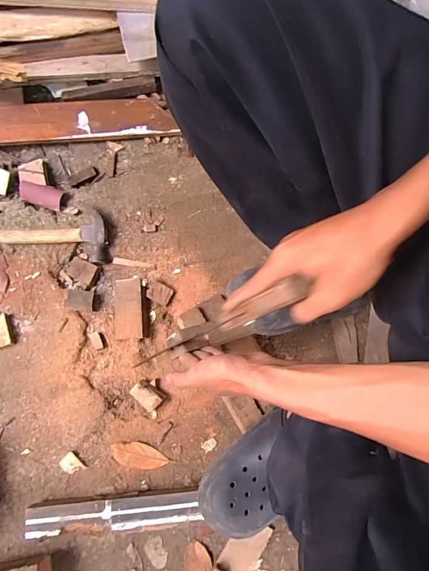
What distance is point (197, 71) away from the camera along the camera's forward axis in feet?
0.840

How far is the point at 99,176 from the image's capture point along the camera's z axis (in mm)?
762

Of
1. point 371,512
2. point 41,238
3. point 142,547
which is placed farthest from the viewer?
point 41,238

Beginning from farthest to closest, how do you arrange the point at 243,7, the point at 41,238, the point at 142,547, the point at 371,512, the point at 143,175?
1. the point at 143,175
2. the point at 41,238
3. the point at 142,547
4. the point at 371,512
5. the point at 243,7

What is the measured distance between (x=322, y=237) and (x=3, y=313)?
0.637 meters

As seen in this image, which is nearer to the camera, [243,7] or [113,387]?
[243,7]

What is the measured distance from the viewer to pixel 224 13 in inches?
9.20

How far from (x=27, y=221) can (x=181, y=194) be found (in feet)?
1.067

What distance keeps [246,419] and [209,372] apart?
22.7 centimetres

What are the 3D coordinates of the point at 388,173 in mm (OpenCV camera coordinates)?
(150, -96, 301)

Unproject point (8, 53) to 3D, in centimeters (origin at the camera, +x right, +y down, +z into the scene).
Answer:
(-42.1, -47.2, 72.7)

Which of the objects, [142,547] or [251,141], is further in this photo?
[142,547]

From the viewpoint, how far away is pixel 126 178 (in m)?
0.750

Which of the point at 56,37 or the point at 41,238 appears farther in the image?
the point at 56,37

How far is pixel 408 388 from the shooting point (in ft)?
0.846

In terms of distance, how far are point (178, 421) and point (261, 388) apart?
34.7cm

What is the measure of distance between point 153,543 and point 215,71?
0.692 m

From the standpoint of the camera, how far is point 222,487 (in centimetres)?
45.3

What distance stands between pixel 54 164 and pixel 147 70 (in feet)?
0.955

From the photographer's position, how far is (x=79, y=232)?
68.9 centimetres

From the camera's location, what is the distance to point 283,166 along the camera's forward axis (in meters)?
0.311

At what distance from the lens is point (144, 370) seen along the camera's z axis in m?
0.665

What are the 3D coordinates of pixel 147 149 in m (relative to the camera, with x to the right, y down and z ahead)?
(-0.149, -0.300, 0.777)
